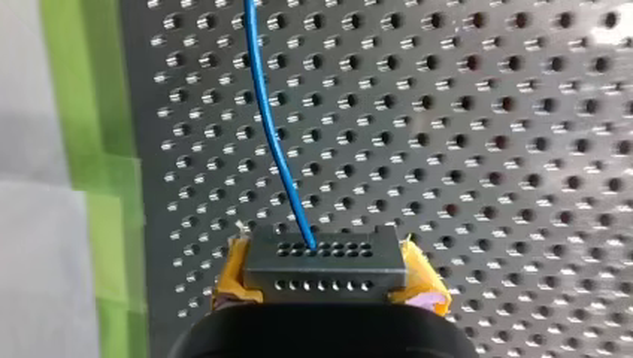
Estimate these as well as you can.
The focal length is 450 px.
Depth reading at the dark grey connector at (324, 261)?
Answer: 11 cm
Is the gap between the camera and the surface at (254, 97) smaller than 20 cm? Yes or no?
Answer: no
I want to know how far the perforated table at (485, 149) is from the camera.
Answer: 24 cm
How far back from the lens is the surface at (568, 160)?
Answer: 24 cm
